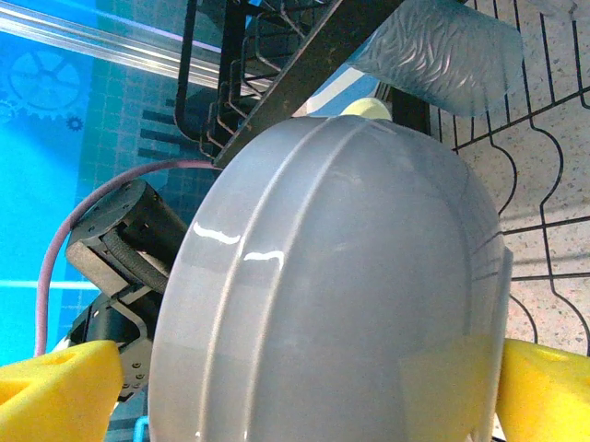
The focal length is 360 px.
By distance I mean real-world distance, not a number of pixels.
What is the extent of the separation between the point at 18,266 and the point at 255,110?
0.734 meters

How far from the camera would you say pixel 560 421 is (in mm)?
68

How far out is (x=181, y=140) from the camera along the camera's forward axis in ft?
2.702

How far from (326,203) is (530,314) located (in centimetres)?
29.5

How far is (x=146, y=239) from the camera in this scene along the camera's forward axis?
0.773 ft

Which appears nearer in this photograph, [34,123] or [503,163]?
[503,163]

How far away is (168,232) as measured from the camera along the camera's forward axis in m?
0.245

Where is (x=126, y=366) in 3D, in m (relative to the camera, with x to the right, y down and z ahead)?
(-0.124, 0.104, 0.262)

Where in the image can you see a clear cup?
(442, 51)

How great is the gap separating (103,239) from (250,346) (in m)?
0.194

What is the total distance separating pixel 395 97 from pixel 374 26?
0.867 feet

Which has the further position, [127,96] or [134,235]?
[127,96]

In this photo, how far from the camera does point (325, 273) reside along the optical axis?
0.066 metres

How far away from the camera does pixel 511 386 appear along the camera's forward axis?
0.270 feet

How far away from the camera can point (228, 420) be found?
0.202 feet

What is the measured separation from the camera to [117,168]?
0.765 metres

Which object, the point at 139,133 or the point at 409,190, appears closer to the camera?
the point at 409,190

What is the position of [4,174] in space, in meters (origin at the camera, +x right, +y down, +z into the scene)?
(-0.557, -0.096, 0.681)
